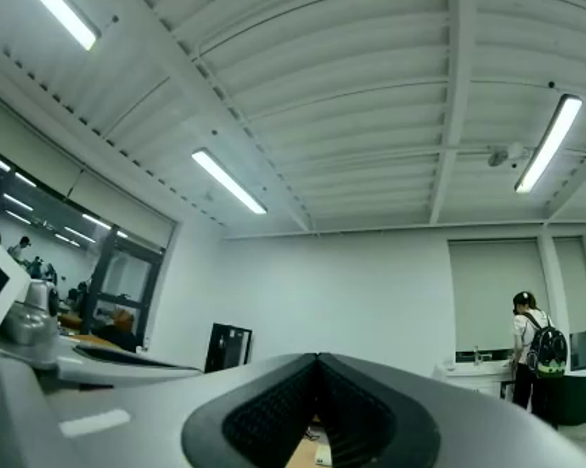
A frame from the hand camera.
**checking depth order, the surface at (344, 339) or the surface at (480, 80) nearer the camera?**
surface at (480, 80)

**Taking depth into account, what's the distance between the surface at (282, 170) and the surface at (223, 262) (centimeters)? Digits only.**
251

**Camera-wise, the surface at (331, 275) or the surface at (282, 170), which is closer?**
surface at (282, 170)

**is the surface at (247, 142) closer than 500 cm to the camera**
Yep.

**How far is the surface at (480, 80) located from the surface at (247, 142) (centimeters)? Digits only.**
220

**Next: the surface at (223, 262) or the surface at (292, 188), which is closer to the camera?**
surface at (292, 188)

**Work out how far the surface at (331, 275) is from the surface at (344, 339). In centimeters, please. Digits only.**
97

